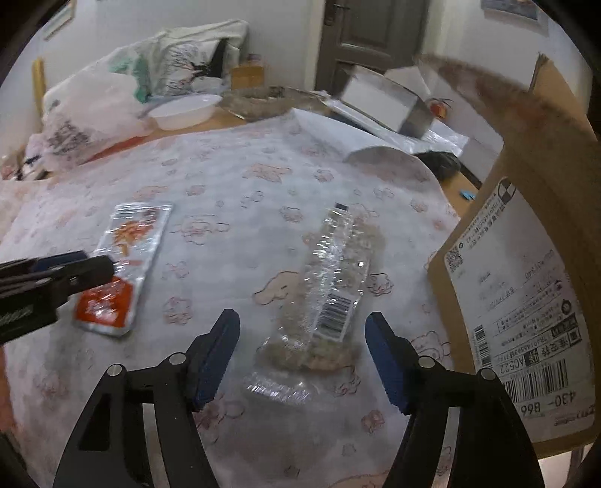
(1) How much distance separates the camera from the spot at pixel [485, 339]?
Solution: The range from the camera to the spot at pixel [485, 339] is 8.6cm.
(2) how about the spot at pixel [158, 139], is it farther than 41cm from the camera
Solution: No.
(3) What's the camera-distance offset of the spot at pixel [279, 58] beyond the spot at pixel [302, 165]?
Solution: Along the optical axis, the spot at pixel [279, 58] is offset behind the spot at pixel [302, 165] by 85.3cm.
